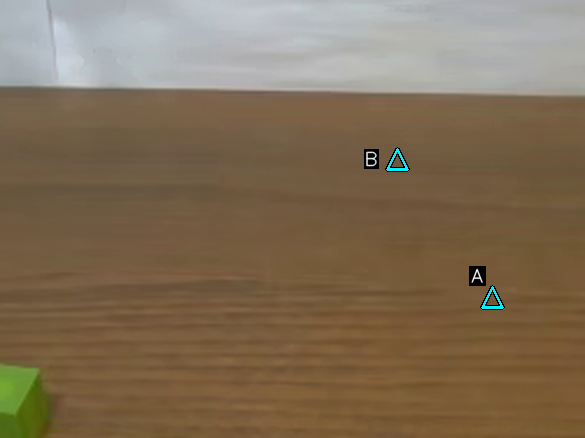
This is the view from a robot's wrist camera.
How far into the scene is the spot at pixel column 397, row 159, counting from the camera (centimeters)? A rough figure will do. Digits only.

54

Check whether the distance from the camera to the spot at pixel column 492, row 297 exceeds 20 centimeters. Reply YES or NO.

YES

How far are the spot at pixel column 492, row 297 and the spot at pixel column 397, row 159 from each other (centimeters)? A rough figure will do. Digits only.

16

